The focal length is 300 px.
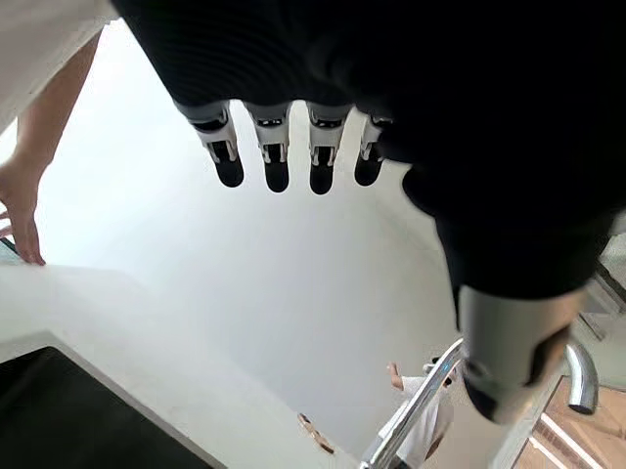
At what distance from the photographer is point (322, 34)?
0.161ft

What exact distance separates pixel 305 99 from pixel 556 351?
0.082m

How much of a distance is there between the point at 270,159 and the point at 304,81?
118 mm

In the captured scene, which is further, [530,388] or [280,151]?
[280,151]

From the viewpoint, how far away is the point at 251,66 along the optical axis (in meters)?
0.062

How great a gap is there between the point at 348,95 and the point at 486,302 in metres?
0.052

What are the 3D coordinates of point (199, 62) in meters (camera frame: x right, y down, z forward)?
(-0.025, -0.039, 0.062)

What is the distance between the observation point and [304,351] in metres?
1.454

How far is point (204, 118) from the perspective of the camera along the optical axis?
0.392ft

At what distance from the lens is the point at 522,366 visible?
0.071 meters

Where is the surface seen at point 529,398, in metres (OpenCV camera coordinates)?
(0.055, 0.038, 0.080)

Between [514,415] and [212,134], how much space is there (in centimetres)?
15.7

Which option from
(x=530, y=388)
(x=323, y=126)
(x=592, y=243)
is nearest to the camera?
(x=592, y=243)

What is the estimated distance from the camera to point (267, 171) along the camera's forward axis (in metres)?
0.189

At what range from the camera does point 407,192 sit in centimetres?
6.4

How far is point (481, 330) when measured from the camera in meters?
0.070

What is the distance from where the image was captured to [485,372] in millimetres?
77

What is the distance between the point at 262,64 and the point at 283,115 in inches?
3.20

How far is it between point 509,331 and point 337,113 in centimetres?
9.9

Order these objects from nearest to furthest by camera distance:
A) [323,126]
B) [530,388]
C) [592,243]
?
[592,243]
[530,388]
[323,126]

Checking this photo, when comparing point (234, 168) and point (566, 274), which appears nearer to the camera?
point (566, 274)

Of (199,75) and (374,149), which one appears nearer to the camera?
(199,75)

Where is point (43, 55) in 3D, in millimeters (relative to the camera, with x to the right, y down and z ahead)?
(-210, -151, 227)
